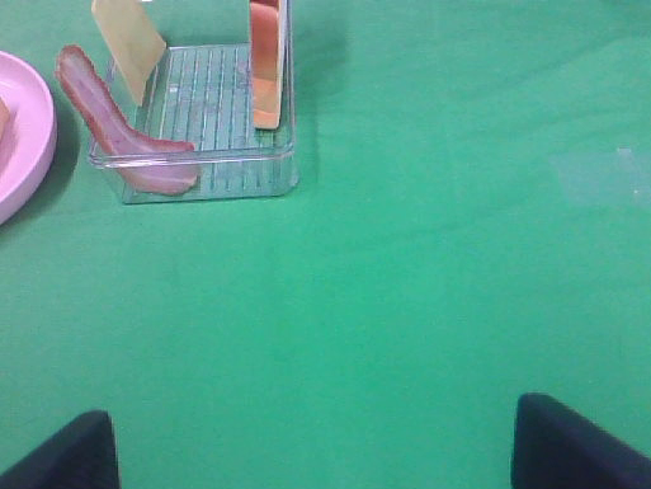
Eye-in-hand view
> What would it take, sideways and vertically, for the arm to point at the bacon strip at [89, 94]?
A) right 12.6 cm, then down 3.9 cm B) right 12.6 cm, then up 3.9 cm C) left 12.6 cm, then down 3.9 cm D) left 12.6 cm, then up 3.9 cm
D)
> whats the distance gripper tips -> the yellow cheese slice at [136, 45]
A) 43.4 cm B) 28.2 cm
A)
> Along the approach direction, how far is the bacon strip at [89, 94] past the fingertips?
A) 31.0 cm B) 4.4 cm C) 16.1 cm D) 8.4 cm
A)
